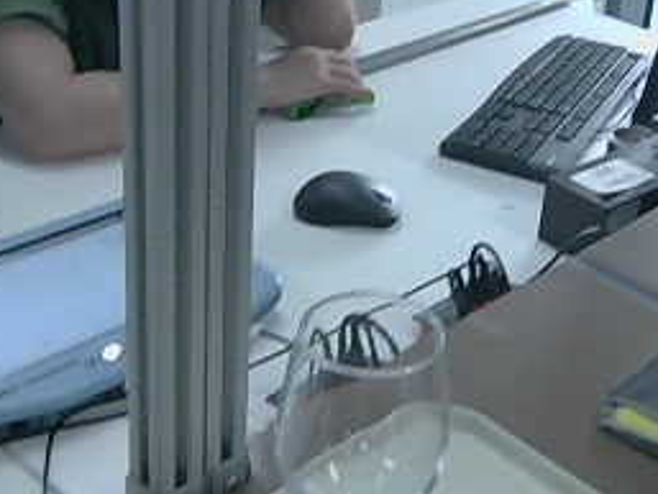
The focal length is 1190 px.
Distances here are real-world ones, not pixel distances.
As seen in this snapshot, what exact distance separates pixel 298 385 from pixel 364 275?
0.516 metres

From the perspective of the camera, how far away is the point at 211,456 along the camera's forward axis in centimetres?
67.6

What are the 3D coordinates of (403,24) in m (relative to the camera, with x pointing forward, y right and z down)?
(1.667, 0.104, -0.313)

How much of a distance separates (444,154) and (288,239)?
272 mm

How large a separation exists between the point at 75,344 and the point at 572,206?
1.581 ft

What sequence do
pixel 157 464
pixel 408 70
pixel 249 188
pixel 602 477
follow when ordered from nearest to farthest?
pixel 249 188
pixel 157 464
pixel 602 477
pixel 408 70

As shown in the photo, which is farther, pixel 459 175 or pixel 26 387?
pixel 459 175

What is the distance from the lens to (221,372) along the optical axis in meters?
0.653

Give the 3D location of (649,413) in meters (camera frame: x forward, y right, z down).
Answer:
(0.771, 0.211, 0.110)

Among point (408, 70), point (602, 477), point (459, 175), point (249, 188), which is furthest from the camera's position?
point (408, 70)

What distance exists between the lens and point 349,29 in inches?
58.48

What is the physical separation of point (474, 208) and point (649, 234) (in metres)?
0.209

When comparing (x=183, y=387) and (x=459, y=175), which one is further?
(x=459, y=175)

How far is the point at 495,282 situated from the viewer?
1028 mm

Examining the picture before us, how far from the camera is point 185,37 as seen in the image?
0.559 meters

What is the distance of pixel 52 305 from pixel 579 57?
891mm

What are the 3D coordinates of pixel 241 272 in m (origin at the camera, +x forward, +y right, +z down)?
(0.632, -0.045, 0.013)

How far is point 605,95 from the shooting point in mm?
1452

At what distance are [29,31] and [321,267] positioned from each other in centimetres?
40.5

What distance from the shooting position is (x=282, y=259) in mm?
1079

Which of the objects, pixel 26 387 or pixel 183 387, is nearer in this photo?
pixel 183 387

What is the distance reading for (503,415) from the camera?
0.787 meters

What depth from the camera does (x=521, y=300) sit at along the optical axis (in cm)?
93.1
